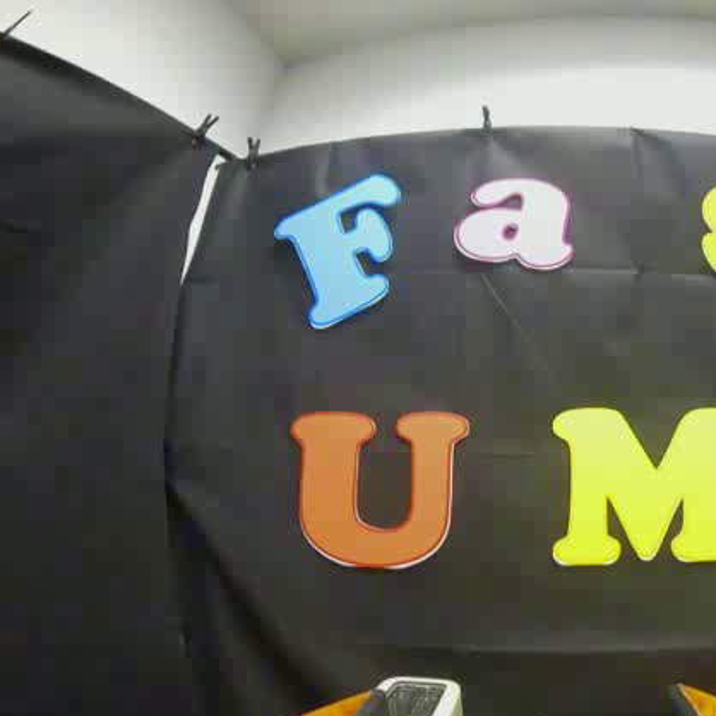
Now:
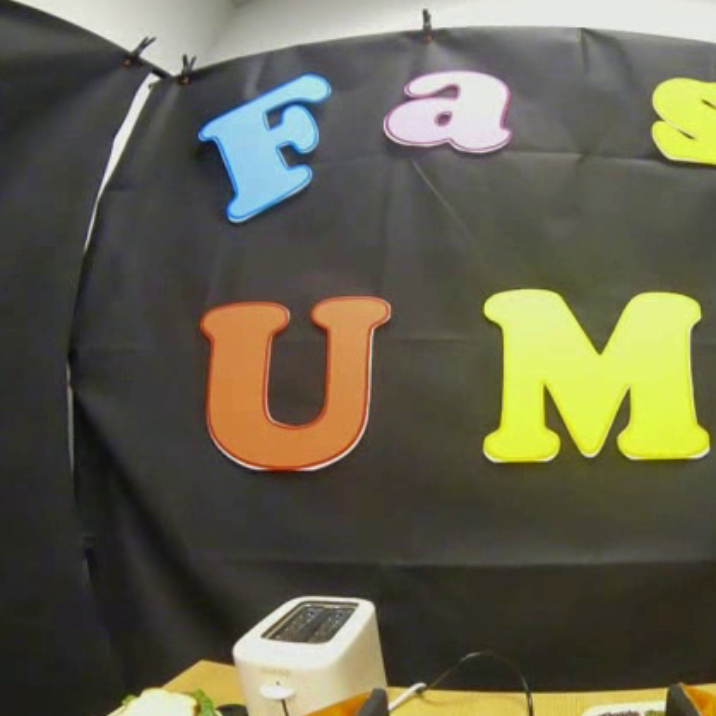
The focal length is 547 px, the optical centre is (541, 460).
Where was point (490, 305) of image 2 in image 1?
[558, 423]
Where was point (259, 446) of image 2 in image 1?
[350, 545]
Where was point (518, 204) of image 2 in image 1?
[580, 322]
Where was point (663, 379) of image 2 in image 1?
[713, 490]
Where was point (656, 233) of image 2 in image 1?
[707, 348]
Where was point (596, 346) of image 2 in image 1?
[653, 461]
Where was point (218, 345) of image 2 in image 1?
[308, 450]
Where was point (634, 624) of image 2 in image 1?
hidden
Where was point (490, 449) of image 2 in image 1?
[559, 554]
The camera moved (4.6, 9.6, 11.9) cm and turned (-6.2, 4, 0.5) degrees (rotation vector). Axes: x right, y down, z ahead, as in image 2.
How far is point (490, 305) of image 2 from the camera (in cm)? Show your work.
Same point in image 1: (558, 423)
Lens distortion: too large to triangulate
Depth by eye: about 80.8 cm
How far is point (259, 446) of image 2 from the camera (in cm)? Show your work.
Same point in image 1: (350, 545)
Lens distortion: too large to triangulate
Depth by eye: about 77.9 cm
